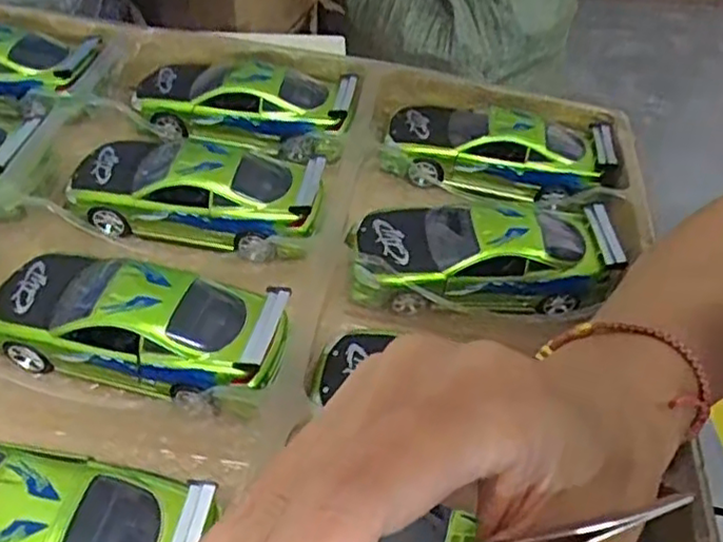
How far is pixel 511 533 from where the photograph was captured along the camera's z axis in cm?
14.8

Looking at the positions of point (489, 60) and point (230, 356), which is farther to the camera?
point (489, 60)

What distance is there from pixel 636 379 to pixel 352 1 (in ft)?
3.232

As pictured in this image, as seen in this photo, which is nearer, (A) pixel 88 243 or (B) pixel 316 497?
(B) pixel 316 497

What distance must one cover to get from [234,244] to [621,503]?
0.781ft

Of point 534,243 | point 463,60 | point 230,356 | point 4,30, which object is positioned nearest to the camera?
point 230,356

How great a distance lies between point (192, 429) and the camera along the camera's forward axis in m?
0.293

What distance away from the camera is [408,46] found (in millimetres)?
1094

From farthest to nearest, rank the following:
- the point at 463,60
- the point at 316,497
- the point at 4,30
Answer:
1. the point at 463,60
2. the point at 4,30
3. the point at 316,497

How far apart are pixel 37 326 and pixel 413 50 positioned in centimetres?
91.5

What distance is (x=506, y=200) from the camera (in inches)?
15.78

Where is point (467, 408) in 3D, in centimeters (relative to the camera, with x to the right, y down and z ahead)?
(2.0, 2.6, 13.1)

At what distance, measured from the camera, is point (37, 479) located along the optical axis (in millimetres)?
229

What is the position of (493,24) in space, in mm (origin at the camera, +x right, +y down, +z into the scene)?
(200, -373, 1051)

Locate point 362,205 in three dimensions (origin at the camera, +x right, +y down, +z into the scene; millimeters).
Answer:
(0, -36, 384)

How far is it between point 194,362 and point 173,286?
0.114ft

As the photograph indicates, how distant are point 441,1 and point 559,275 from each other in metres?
0.815

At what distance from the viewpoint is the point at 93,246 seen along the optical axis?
1.173 feet

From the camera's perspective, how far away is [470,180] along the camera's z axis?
399mm

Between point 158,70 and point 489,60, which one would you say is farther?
point 489,60

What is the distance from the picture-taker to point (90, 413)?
29.2 centimetres

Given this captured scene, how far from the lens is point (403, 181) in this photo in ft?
1.310

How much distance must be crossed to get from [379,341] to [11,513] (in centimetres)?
14.9
